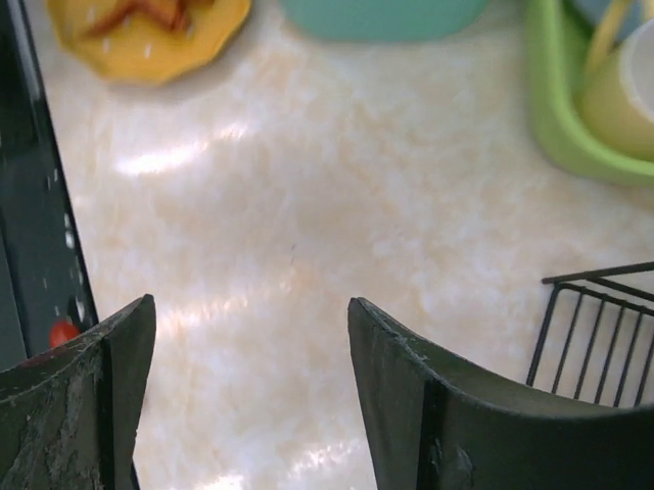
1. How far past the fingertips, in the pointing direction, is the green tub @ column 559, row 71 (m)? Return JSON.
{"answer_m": 0.195}
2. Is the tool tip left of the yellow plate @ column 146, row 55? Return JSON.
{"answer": false}
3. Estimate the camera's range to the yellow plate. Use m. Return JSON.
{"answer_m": 0.400}
